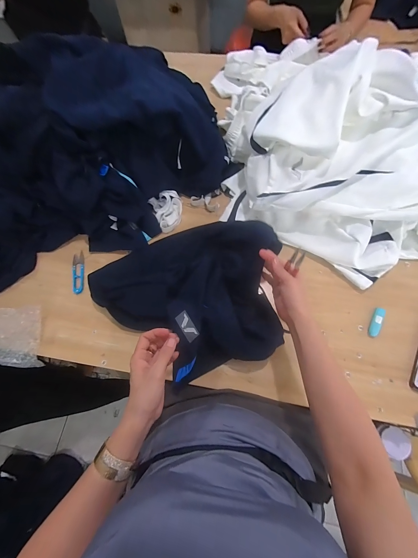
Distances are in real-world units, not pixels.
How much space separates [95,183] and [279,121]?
43.9 cm

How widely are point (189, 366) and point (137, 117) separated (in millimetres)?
543

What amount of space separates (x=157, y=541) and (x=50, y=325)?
0.492 meters

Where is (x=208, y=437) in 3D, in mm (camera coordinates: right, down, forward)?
(-1, 234, 341)

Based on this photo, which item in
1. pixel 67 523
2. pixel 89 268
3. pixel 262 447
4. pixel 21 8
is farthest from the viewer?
pixel 21 8

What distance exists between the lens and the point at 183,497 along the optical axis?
202mm

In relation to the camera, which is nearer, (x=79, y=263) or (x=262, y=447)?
(x=262, y=447)

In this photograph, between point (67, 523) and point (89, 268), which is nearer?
point (67, 523)

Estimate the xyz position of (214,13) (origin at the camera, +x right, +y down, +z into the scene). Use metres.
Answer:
(0.035, -1.846, 1.607)

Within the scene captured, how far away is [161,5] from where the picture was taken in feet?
4.925

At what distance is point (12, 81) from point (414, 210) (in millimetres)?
882

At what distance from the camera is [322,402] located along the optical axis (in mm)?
324

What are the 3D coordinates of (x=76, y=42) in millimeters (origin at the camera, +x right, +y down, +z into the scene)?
(-282, -502, 491)

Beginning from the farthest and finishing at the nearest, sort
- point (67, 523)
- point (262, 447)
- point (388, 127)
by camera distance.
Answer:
point (388, 127) > point (262, 447) > point (67, 523)

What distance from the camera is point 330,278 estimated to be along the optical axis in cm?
55.7

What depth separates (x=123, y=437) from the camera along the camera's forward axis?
0.296 m

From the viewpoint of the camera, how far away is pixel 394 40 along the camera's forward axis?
36.80 inches

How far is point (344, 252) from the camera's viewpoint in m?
0.529

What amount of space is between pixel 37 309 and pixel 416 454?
38.35 inches

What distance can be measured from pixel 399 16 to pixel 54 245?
1557 mm

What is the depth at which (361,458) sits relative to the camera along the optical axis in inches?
10.61

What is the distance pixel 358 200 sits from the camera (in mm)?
493

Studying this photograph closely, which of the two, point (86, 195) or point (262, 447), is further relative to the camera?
point (86, 195)
